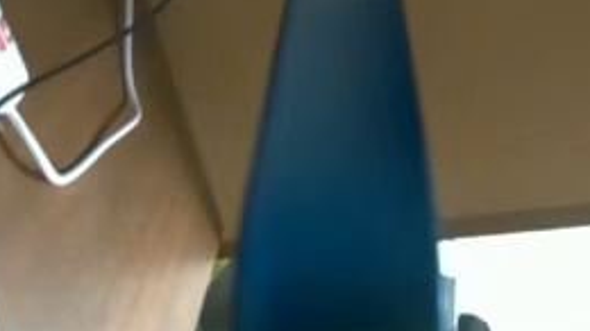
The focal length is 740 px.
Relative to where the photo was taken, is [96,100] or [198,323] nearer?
[96,100]

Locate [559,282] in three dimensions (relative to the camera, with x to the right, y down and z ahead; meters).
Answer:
(1.125, 0.497, 3.051)

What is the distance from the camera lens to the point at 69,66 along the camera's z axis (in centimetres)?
68.7

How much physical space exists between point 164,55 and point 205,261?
27.1 cm

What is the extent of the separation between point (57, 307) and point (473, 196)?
59.5 cm

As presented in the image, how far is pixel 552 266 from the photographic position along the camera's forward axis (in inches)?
118.89

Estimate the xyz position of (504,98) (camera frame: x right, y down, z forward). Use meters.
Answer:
(0.267, -0.085, 0.919)

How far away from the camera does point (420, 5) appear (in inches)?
34.26

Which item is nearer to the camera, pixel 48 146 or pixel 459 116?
pixel 48 146

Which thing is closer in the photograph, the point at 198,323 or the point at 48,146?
the point at 48,146

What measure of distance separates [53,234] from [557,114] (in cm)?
62.2

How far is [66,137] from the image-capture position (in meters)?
0.673

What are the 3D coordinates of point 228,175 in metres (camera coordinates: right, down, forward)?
(-0.092, 0.014, 1.046)

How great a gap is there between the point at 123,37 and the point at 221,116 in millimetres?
214

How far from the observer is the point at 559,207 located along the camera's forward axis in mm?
987

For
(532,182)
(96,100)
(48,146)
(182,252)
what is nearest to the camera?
(48,146)

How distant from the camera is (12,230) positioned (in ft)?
1.869

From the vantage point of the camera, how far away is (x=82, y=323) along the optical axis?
64.5 cm

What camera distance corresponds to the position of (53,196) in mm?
632

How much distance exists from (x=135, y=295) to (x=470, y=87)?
18.65 inches

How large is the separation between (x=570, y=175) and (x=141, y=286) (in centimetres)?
57.2

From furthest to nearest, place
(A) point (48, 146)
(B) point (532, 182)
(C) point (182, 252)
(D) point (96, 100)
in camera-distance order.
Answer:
(B) point (532, 182)
(C) point (182, 252)
(D) point (96, 100)
(A) point (48, 146)

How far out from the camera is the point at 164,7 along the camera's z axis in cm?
92.8
